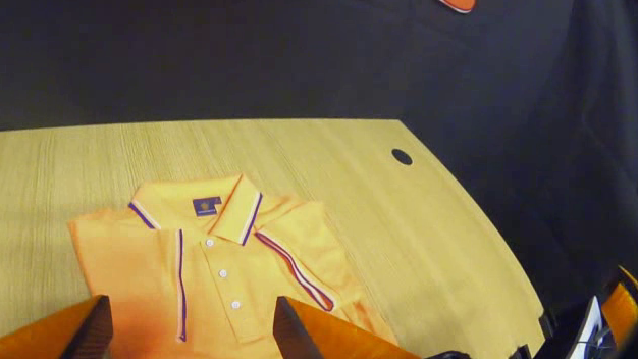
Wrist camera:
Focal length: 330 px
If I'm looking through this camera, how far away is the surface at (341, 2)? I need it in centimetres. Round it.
about 45 cm
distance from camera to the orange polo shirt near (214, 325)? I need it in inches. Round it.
about 12 in
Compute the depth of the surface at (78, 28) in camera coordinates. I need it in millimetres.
about 282 mm
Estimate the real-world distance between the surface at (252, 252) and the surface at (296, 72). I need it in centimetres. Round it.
about 35 cm
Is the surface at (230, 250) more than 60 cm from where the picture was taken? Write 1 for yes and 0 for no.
0
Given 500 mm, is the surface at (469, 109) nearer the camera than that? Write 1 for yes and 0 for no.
0
